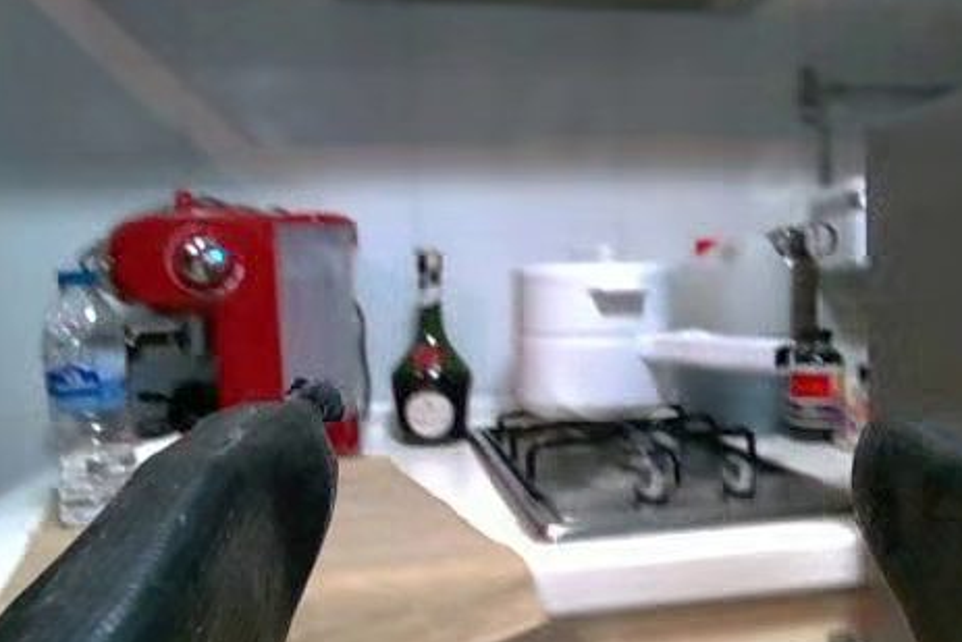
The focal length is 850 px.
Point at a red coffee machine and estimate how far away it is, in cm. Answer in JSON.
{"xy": [262, 273], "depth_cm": 84.4}
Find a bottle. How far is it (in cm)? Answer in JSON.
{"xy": [82, 329], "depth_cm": 65.5}
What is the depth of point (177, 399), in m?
1.004
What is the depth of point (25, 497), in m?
0.802
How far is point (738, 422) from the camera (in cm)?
100.6
